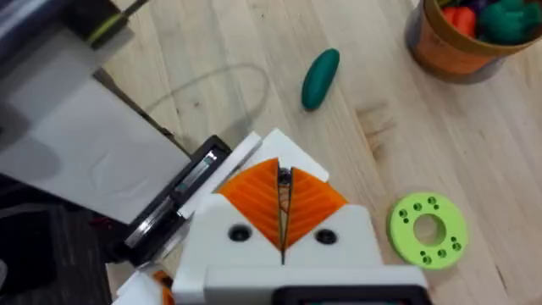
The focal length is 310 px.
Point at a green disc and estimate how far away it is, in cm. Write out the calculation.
Pixel: (437, 255)
Opposite edges: (389, 230), (467, 230)
Apparent span = 467 − 389 = 78 px
Real span ≈ 9.0 cm
Depth = focal length × real span / apparent span = 310 × 9.0 / 78 = 35.8 cm
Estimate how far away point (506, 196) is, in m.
0.391
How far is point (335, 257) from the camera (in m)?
0.117
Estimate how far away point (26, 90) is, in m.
0.124
